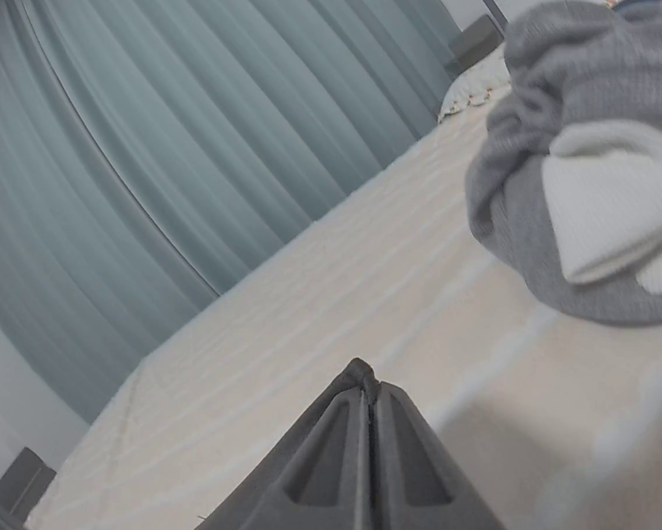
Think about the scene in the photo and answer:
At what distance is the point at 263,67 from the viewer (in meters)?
1.118

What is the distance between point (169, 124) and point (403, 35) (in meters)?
1.141

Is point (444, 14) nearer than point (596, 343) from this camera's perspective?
No

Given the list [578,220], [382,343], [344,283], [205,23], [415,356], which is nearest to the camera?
[578,220]

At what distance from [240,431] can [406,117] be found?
1.341 metres

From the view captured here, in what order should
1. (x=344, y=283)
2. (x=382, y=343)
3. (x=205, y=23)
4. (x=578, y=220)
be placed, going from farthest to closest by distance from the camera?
(x=205, y=23) → (x=344, y=283) → (x=382, y=343) → (x=578, y=220)

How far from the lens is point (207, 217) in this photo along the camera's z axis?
4.290 feet

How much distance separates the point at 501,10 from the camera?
2.599ft

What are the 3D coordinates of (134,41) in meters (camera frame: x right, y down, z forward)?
(-0.941, -0.989, 1.040)

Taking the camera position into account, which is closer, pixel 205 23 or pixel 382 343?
pixel 382 343

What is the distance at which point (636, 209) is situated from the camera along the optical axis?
81 mm

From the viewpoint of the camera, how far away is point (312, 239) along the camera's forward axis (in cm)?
78.2

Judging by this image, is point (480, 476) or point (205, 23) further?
point (205, 23)

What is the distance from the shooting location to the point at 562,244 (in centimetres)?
11.0

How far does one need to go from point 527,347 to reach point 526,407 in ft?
0.117

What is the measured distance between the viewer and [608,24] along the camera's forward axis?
0.091 m

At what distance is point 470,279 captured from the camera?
21.8 cm

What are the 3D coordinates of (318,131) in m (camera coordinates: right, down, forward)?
(-0.059, -0.564, 1.215)

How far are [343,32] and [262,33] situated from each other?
1.174ft

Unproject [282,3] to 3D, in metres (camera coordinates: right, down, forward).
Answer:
(-0.241, -1.127, 1.031)

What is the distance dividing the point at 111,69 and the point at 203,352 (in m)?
1.410

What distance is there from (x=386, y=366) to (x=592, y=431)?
0.456 feet

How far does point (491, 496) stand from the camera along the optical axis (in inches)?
3.82
